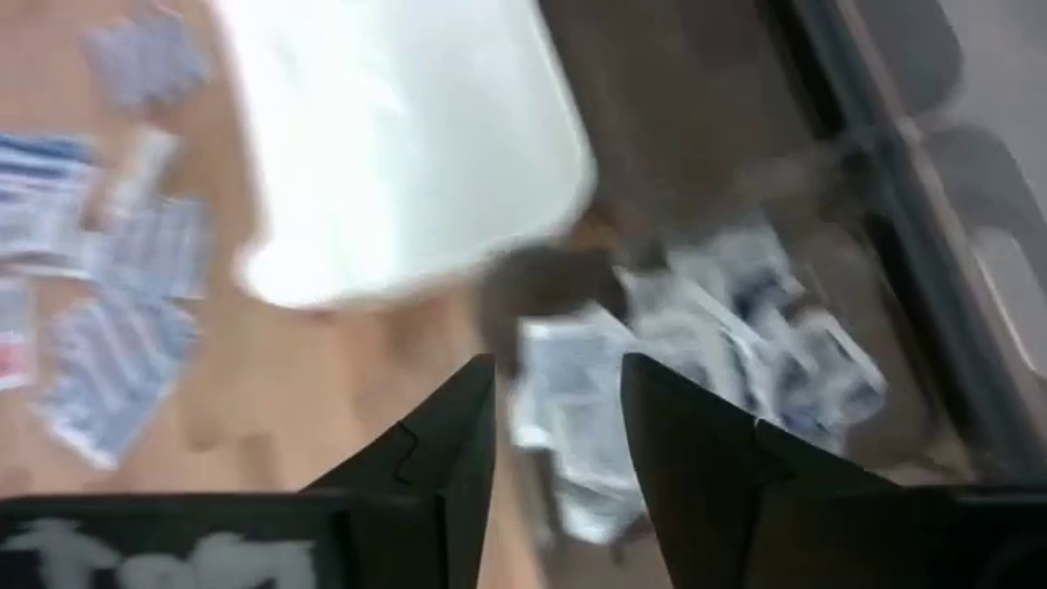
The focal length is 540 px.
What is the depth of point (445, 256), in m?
0.279
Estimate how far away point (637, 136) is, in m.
0.278
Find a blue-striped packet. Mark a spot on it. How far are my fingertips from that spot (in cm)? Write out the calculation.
Where the fingertips would meet: pixel (571, 384), depth ≈ 10.9 cm
Blue-striped packet: pixel (125, 334), depth ≈ 28.4 cm
Forward = object depth − fingertip depth = 28.4 − 10.9 = 17.5 cm
Right of the fingertips ≈ -22.3 cm
Down from the fingertips ≈ 0.4 cm
Distance = √(forward² + right² + down²) = √(17.5² + (-22.3)² + 0.4²) = 28.3 cm
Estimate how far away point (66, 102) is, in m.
0.312
